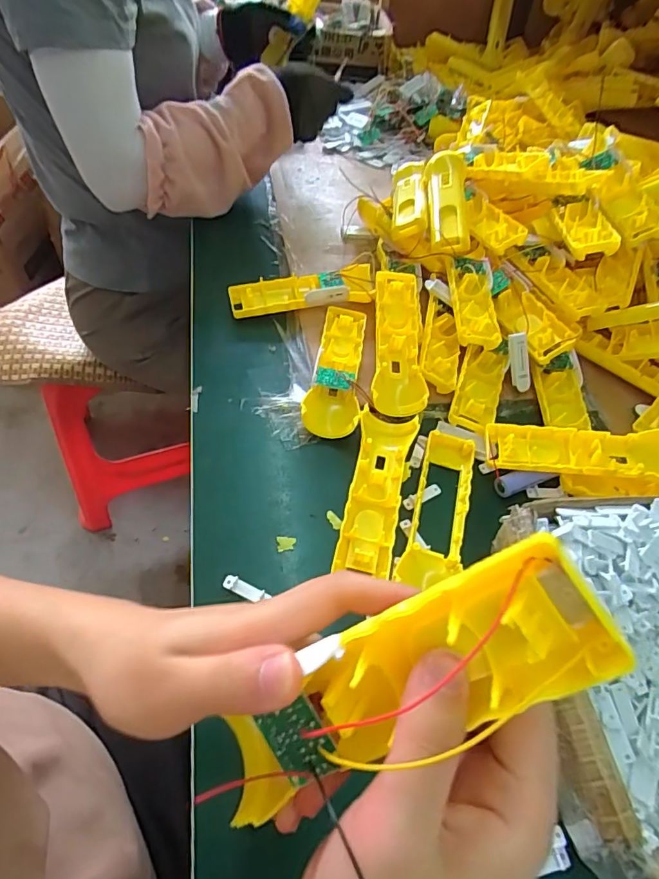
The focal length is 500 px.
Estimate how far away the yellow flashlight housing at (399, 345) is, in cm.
49.5
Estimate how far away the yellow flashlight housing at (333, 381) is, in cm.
48.6
